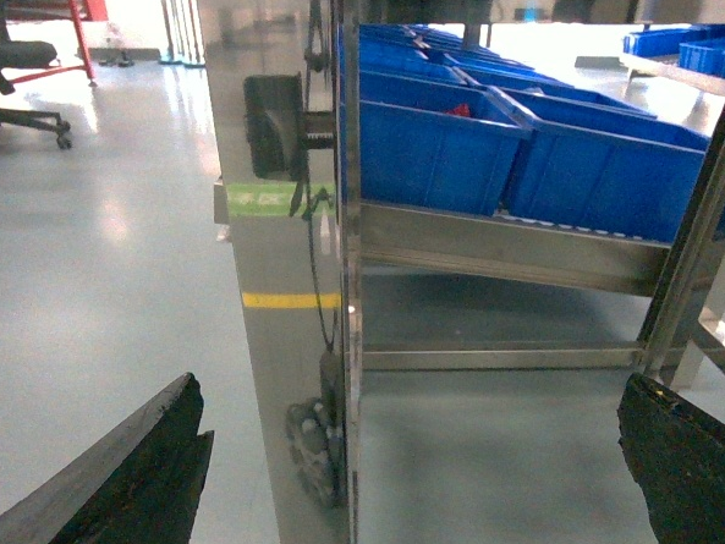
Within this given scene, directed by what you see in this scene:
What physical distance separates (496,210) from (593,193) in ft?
0.553

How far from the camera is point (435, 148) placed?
2.667 feet

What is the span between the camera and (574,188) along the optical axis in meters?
0.861

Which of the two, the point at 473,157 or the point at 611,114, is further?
the point at 611,114

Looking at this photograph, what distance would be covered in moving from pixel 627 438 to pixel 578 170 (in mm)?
836

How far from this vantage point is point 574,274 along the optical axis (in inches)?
34.92

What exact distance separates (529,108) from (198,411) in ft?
3.827

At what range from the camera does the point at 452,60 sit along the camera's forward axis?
5.590ft

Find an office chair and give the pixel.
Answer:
(5,83)

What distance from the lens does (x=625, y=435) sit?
0.097 m

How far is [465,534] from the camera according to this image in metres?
0.660

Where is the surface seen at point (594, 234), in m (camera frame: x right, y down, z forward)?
(0.407, -0.066, 0.861)

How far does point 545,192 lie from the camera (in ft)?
2.831

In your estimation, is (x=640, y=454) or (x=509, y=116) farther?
(x=509, y=116)

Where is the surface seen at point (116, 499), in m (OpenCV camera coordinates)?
(-0.035, 0.033, 0.070)

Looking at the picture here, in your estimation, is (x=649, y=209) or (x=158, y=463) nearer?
(x=158, y=463)

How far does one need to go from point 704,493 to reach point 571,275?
87.5cm

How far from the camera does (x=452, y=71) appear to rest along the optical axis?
138.2 cm
